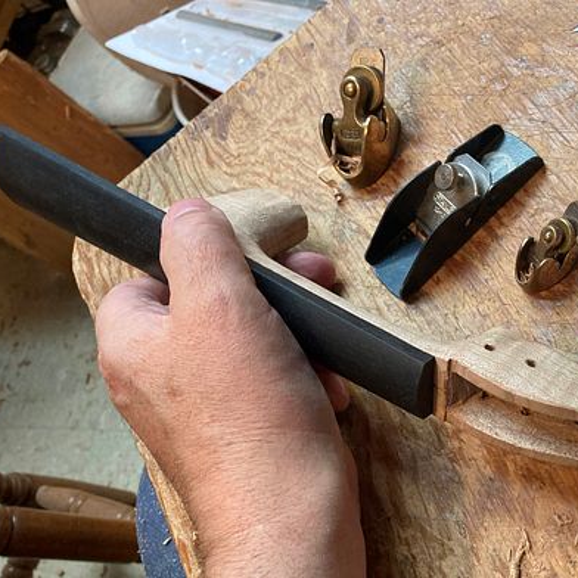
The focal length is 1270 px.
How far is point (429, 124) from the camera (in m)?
0.597
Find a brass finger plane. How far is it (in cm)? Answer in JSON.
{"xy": [361, 123], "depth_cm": 57.8}
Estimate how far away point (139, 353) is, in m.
0.487
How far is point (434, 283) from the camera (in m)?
0.550
